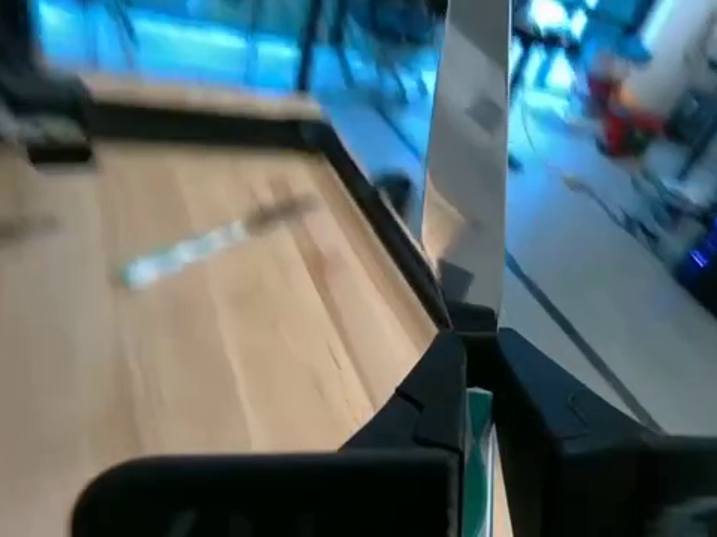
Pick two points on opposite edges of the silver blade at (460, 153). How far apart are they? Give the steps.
Real span ≈ 1.7 cm
Endpoints: (428, 153), (505, 155)
Span in the image = √((505 - 428)² + (155 - 153)²) = 77 px
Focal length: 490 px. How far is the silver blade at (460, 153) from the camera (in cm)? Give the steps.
Distance = focal length · real span / span in the image = 490 · 1.7 / 77 = 10.8 cm
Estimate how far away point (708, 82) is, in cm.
412.4
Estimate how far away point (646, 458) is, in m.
0.040
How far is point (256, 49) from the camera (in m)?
3.141
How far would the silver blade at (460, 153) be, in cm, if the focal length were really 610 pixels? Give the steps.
Distance = focal length · real span / span in the image = 610 · 1.7 / 77 = 13.5 cm
